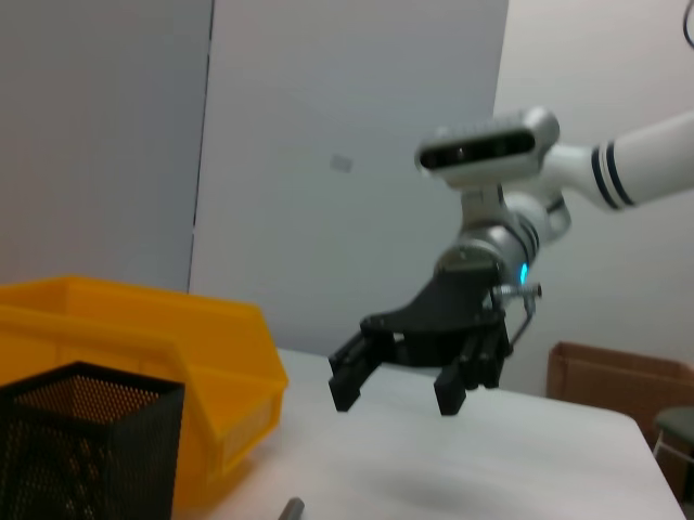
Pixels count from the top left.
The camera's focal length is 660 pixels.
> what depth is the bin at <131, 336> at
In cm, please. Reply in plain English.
Along the camera's viewing axis, the bin at <131, 336> is 43.1 centimetres out.
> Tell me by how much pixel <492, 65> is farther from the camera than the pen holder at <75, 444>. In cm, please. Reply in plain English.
The difference in camera distance, pixel <492, 65> minus the pen holder at <75, 444>, is 60.7 centimetres.
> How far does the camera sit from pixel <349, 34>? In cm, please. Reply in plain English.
Pixel <349, 34> has a depth from the camera of 91.2 centimetres.
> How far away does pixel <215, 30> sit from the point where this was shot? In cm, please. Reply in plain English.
The distance between the lens and pixel <215, 30> is 91.3 centimetres.
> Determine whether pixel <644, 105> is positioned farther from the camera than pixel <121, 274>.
Yep
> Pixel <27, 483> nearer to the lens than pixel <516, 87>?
Yep
